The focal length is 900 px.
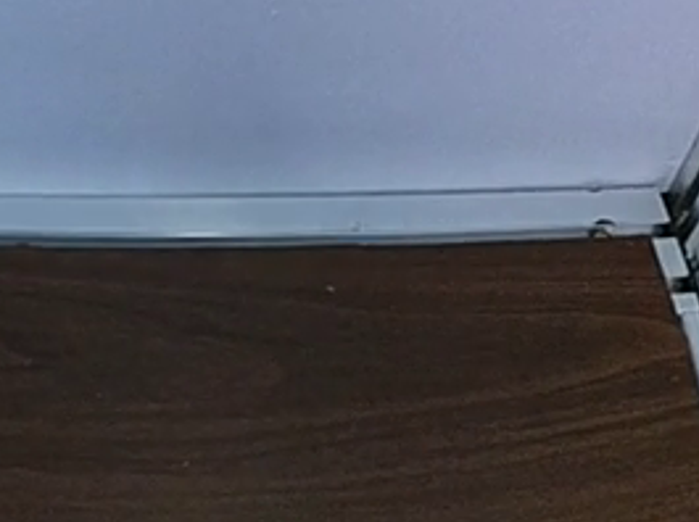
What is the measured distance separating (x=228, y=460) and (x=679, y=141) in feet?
0.80

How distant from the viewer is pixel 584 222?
39.6 cm

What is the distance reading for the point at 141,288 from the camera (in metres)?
0.34

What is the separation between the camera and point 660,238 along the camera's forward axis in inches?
15.71

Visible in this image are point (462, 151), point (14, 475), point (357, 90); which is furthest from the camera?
point (462, 151)

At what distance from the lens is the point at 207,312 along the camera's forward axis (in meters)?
0.34

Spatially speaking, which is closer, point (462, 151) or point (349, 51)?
point (349, 51)

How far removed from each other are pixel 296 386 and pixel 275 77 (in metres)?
0.12

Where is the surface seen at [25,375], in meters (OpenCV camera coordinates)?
(-0.117, 0.044, 0.312)

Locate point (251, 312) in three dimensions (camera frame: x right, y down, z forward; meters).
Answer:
(-0.037, 0.020, 0.343)

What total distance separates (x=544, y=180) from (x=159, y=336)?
18.7 cm

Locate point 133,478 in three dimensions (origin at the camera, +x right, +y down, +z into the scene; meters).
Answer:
(-0.072, 0.076, 0.297)

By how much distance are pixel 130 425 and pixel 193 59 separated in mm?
135

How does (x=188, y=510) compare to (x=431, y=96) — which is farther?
(x=431, y=96)

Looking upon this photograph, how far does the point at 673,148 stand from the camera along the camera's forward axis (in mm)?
399

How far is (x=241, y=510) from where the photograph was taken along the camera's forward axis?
29.7cm

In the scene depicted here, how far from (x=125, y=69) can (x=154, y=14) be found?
0.097 feet

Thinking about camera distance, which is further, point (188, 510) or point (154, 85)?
point (154, 85)

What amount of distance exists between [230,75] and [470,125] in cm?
10.3

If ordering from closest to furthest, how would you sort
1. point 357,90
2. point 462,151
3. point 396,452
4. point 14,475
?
1. point 14,475
2. point 396,452
3. point 357,90
4. point 462,151

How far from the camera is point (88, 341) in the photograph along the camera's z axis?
32.5 centimetres

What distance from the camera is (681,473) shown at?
1.061ft

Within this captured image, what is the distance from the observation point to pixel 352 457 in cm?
31.4
